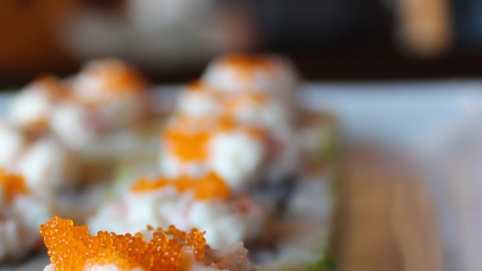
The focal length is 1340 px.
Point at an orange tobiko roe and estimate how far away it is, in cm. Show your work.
Position in the image: (113, 251)
Opposite edges: (48, 257), (205, 245)
Apparent size = √((205 - 48)² + (257 - 245)²) = 157 px
Real size ≈ 1.8 cm
Distance from the camera = focal length × real size / apparent size = 1340 × 1.8 / 157 = 15.4 cm
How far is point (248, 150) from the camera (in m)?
0.221
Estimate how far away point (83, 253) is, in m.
0.156
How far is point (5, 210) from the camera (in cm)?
19.7
